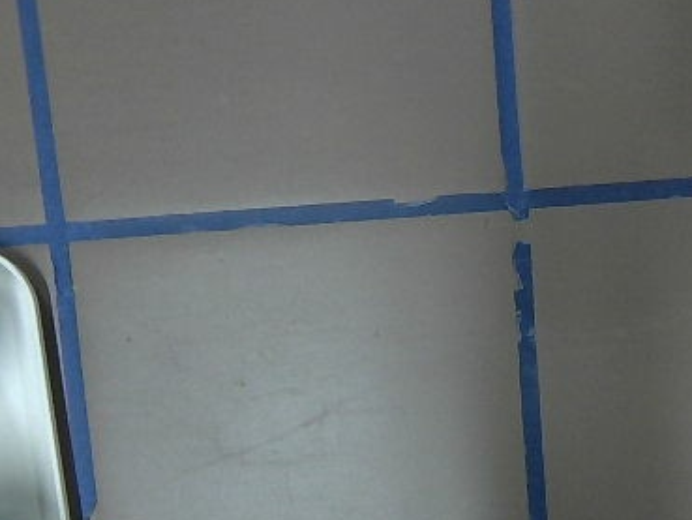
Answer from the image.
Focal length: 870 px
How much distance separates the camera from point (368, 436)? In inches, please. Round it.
18
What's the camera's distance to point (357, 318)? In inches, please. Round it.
18
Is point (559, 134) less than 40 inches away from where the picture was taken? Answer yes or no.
Yes
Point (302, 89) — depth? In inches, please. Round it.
18
